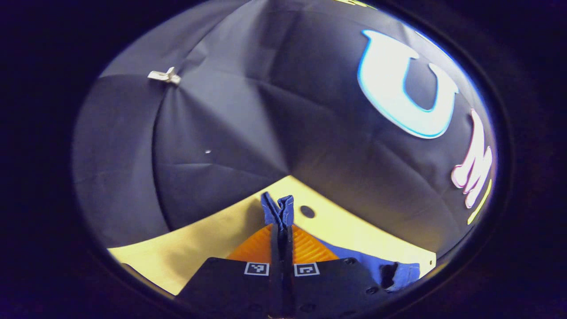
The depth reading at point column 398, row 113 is 0.225 m.
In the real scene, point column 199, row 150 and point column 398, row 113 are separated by 0.564 m, point to point.
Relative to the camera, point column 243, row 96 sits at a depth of 0.362 m.
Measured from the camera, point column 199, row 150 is 0.394 m away.
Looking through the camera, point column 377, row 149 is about 0.309 m away.
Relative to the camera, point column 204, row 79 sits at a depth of 0.289 m.
